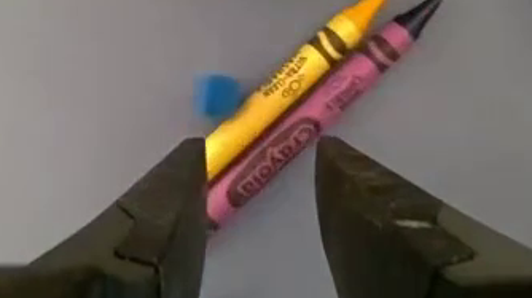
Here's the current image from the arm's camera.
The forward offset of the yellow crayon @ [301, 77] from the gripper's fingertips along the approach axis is 1.0 inches.
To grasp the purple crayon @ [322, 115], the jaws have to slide right.
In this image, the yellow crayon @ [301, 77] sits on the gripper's right.
